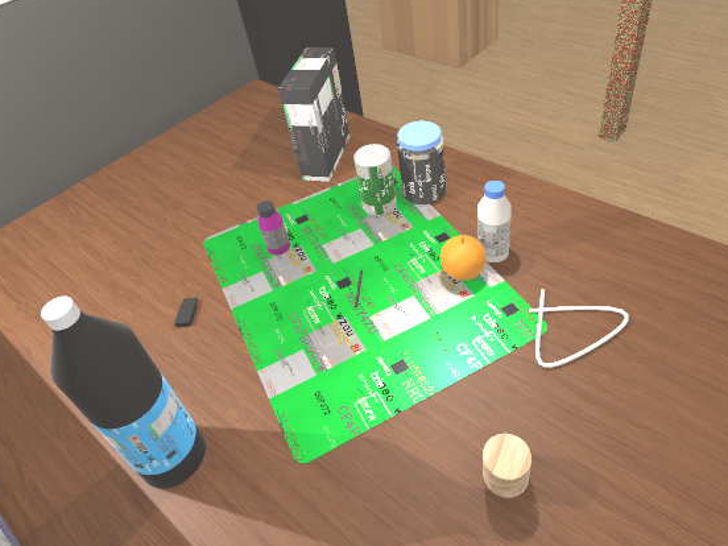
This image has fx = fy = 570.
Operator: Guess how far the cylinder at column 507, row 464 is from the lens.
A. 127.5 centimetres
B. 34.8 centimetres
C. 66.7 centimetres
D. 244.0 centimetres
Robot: C. 66.7 centimetres
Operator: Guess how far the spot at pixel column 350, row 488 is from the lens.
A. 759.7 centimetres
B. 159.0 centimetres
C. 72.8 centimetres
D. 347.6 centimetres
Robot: C. 72.8 centimetres
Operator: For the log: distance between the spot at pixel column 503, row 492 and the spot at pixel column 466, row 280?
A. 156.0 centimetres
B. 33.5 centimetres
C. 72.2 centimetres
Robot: B. 33.5 centimetres
